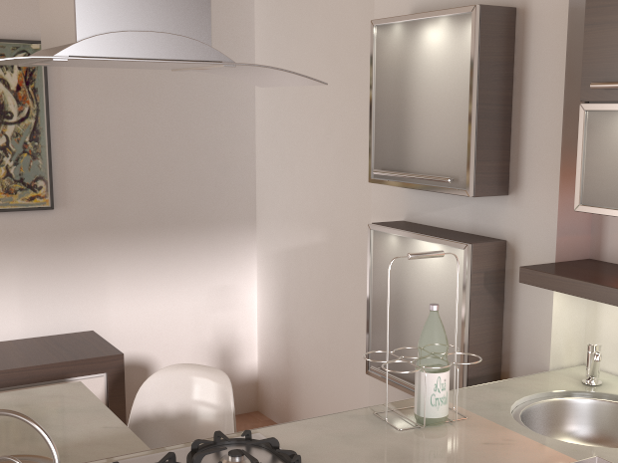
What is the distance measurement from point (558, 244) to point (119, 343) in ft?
8.70

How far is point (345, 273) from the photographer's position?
4.14 meters

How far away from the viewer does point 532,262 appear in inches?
111

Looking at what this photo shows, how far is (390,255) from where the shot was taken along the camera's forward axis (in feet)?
10.7

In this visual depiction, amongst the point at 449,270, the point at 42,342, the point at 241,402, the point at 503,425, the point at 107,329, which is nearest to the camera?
the point at 503,425

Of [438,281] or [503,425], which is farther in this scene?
[438,281]

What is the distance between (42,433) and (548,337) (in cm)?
174

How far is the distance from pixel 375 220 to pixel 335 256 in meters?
0.63

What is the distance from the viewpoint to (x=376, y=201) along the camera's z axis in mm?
3601

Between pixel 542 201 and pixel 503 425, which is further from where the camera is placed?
pixel 542 201

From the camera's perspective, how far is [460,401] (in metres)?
2.49

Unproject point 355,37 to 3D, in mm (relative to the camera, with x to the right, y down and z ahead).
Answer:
(206, -857, 3938)

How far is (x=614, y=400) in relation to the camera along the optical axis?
8.33ft

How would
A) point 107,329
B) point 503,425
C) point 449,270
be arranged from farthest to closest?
point 107,329 > point 449,270 > point 503,425

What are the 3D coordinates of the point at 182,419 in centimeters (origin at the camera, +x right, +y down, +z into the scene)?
(-43, 65, 303)

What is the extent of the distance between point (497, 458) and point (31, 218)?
2.95 meters

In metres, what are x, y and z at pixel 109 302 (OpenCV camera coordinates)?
(-1.03, 0.37, 4.58)

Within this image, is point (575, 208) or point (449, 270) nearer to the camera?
point (575, 208)

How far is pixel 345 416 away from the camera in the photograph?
2370mm

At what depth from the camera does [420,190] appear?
333cm

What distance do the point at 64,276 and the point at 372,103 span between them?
1.99 meters

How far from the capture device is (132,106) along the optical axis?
14.8 feet

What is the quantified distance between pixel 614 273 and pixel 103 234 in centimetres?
276
